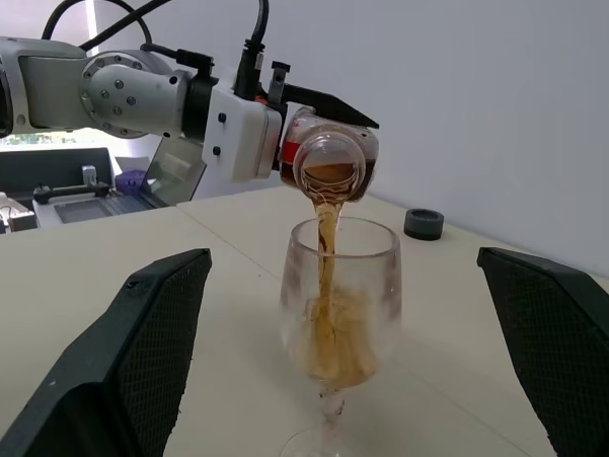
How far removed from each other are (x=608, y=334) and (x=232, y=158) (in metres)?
0.190

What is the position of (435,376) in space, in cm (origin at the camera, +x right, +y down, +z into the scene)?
(12.1, 13.7, 37.1)

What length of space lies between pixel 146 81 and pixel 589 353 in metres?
0.264

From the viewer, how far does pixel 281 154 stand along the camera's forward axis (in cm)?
23.3

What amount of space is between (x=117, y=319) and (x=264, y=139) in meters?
0.173

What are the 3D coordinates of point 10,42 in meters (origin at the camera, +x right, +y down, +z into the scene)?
(-0.178, -0.113, 0.238)

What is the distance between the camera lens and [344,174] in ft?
0.705

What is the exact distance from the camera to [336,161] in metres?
0.212

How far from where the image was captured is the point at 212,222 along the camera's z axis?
0.690 metres

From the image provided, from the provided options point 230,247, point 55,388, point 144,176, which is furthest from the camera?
point 144,176

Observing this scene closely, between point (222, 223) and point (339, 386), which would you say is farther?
point (222, 223)

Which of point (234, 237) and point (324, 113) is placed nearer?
point (324, 113)

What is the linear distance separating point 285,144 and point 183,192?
2.855 feet

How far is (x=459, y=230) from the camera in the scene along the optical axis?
28.51 inches

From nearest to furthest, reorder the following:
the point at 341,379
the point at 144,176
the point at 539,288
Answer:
the point at 539,288, the point at 341,379, the point at 144,176

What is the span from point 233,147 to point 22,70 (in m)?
0.143

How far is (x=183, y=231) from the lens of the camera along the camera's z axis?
0.643m

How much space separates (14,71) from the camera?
0.235 meters

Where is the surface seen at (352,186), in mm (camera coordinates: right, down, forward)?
(25, -23, 218)

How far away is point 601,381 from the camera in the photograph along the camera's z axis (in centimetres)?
6.3

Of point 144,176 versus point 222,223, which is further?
point 144,176

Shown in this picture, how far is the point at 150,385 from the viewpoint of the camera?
0.221 feet

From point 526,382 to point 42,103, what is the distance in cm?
29.3
